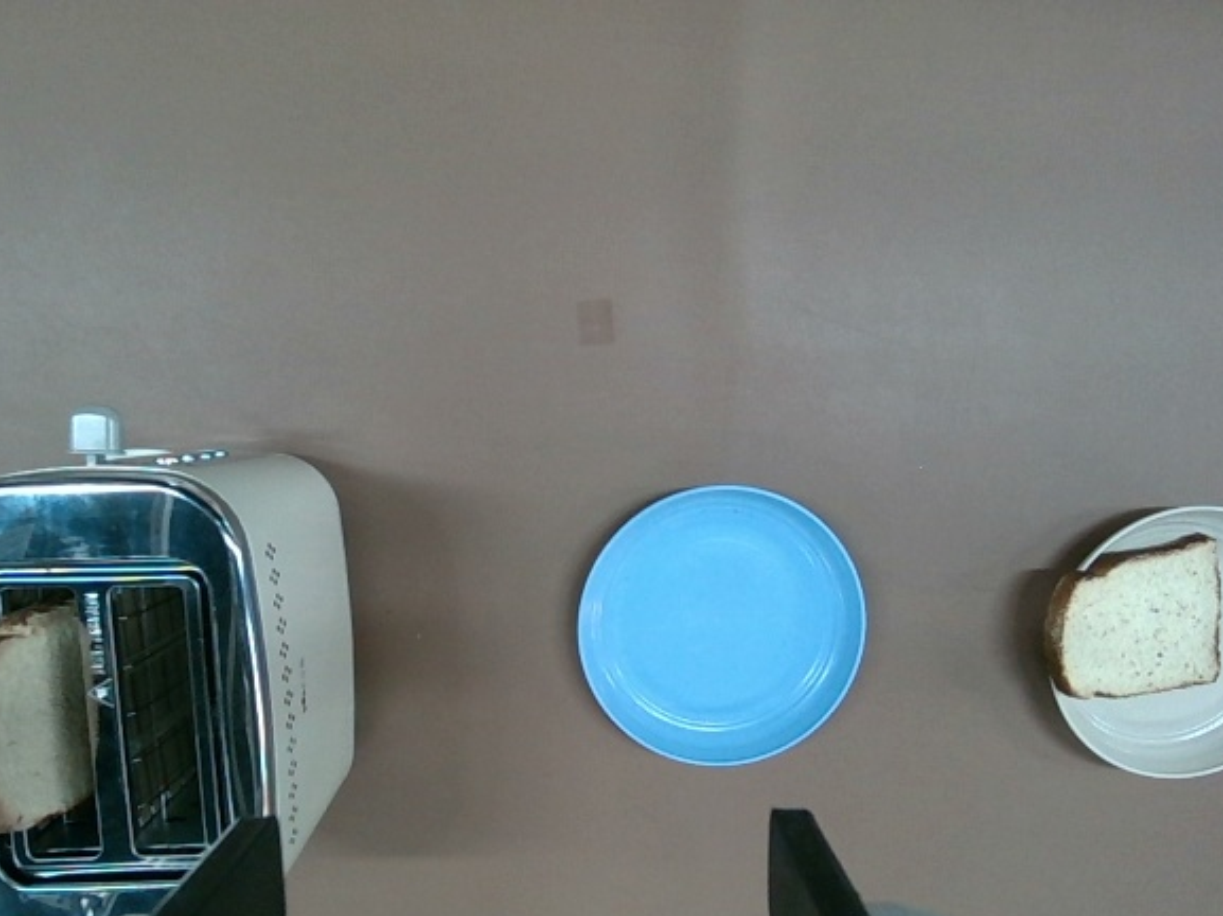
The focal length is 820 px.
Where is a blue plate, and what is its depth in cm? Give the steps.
Position in the image: (719, 620)
Opposite edges: (579, 625), (865, 625)
Size in pixels = 865 - 579 = 286 px
Real size: about 19.8 cm
Distance from the camera = focal length * real size / size in pixels = 820 * 19.8 / 286 = 56.8 cm
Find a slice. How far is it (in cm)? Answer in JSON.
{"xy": [1135, 624], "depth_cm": 55.8}
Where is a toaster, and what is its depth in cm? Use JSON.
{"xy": [198, 562], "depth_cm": 38.7}
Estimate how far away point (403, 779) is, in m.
0.596
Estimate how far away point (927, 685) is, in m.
0.595
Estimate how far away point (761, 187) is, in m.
0.545
